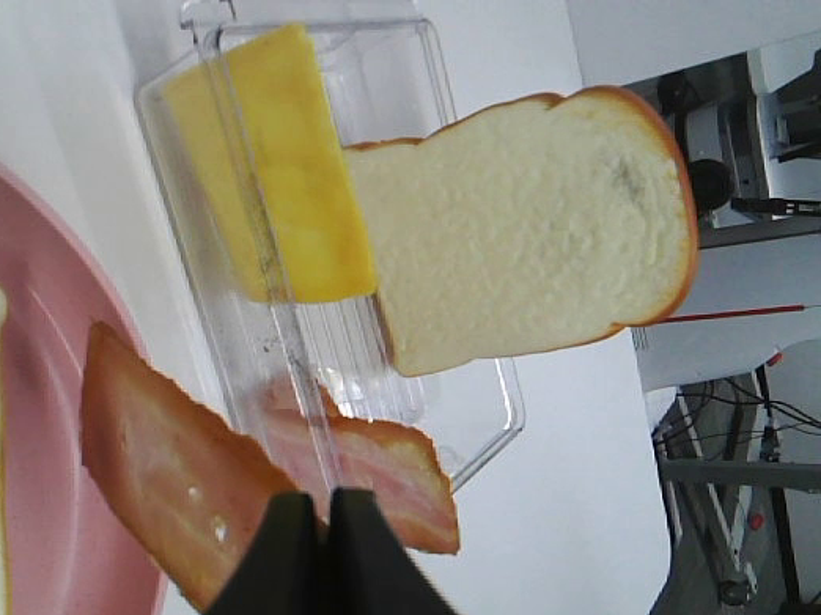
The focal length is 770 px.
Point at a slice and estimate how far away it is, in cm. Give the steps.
Location: (532, 228)
Edge pixels: (504, 105), (556, 347)
Size in pixels = sqrt((556 - 504)^2 + (347 - 105)^2) = 248 px
Physical size: about 10.0 cm
Depth = focal length * physical size / size in pixels = 770 * 10.0 / 248 = 31.0 cm
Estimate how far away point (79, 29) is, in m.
0.263
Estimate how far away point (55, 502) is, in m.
0.231
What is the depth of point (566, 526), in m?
0.510
